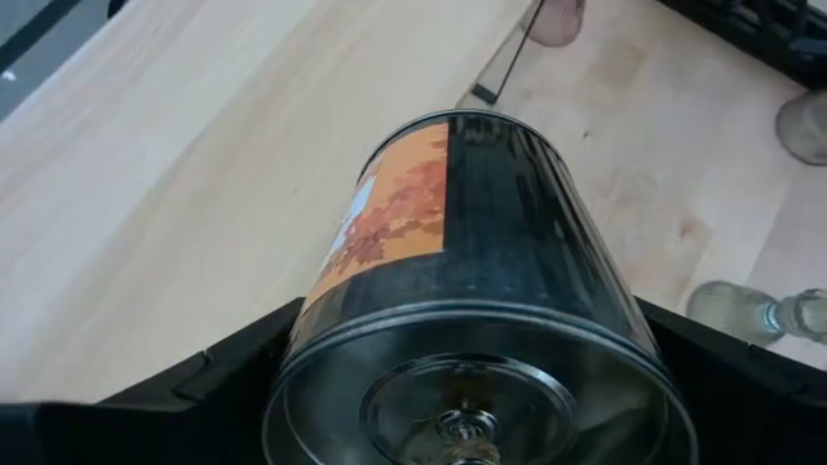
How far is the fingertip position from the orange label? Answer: 38 millimeters.
